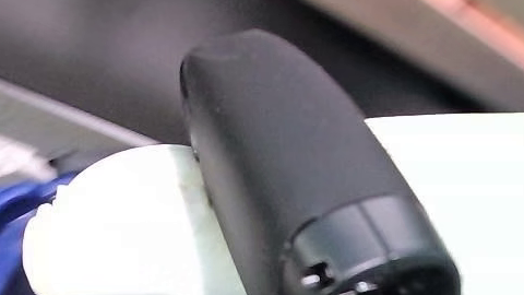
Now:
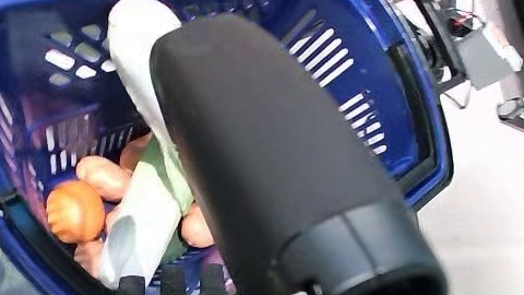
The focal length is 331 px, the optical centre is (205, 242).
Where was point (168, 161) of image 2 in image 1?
out of view
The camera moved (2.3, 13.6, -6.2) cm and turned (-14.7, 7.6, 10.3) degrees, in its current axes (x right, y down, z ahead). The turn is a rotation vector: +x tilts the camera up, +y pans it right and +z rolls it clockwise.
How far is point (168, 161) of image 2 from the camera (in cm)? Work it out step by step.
In image 1: out of view, so can't triangulate
Depth by eye ~ 38.3 cm
